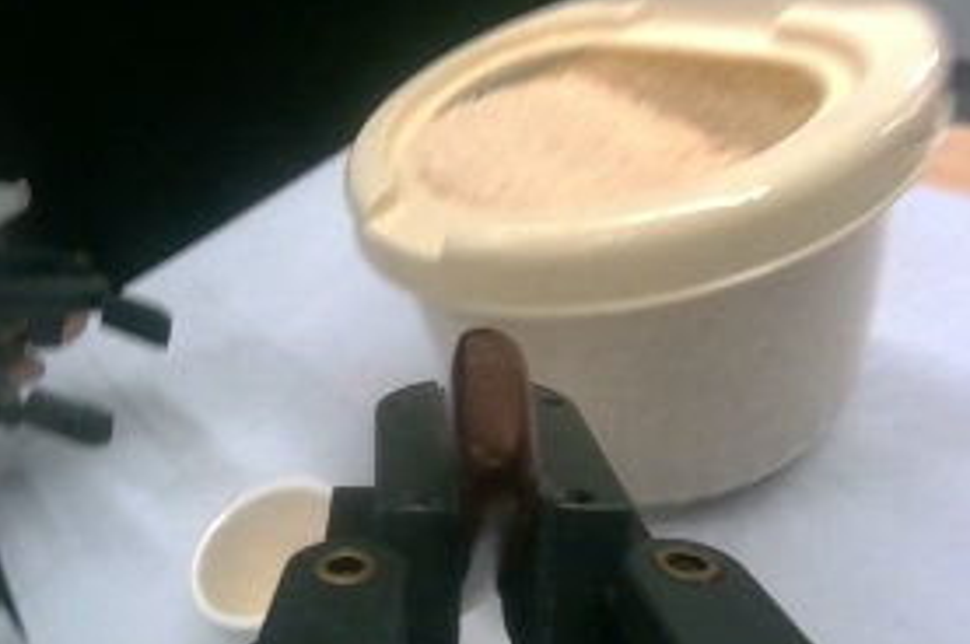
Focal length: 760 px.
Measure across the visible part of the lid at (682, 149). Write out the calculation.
True size: about 18.4 cm
Endpoints: (350, 159), (932, 142)
Size in the image = sqrt((932 - 350)^2 + (159 - 142)^2) = 582 px
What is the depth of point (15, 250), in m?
0.399
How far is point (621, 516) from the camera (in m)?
0.078
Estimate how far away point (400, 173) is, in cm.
27.1
